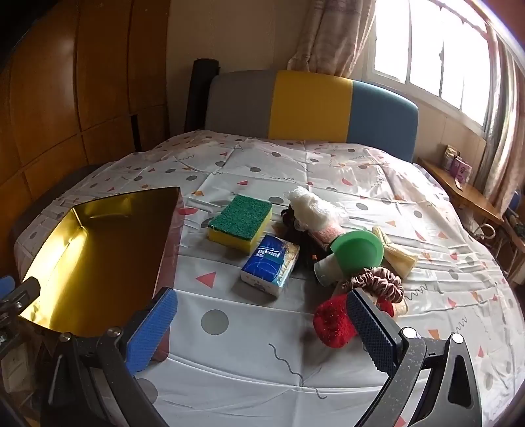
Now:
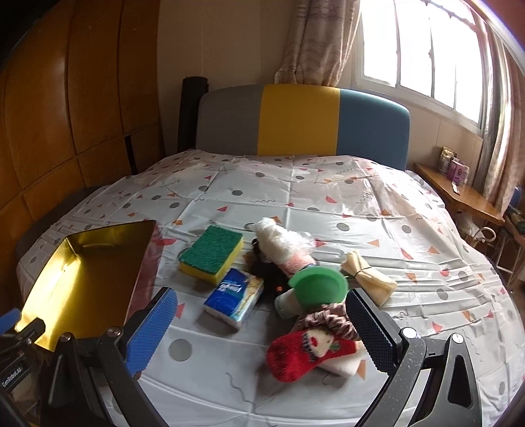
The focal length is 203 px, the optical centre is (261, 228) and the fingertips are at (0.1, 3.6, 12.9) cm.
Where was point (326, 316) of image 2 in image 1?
[371, 277]
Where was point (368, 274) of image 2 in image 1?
[393, 248]
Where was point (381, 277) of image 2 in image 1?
[404, 250]
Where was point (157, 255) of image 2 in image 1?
[180, 224]
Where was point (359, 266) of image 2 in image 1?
[383, 240]
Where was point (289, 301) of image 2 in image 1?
[329, 266]
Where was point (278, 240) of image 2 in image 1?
[316, 207]
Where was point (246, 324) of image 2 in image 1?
[284, 292]
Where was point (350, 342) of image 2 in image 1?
[390, 305]
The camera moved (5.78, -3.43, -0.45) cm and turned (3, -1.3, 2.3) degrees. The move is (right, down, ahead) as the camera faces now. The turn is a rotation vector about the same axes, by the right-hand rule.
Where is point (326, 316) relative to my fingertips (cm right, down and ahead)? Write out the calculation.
In image 1: (371, 277)
Lens distortion: too large to triangulate
Depth ≈ 19.1 cm
Right of the camera ≈ 6.9 cm
Down from the camera ≈ 9.2 cm
From the fingertips = (right, down, depth) - fingertips = (6.9, 9.2, 19.1) - (0.1, 3.6, 12.9) = (6.8, 5.6, 6.2) cm
Between the fingers? no
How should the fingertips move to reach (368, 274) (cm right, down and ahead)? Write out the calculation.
In image 1: (393, 248)
Lens distortion: too large to triangulate
Depth ≈ 27.9 cm
Right of the camera ≈ 16.9 cm
Down from the camera ≈ 7.2 cm
From the fingertips = (right, down, depth) - fingertips = (16.9, 7.2, 27.9) - (0.1, 3.6, 12.9) = (16.8, 3.6, 15.0) cm
Between the fingers? no
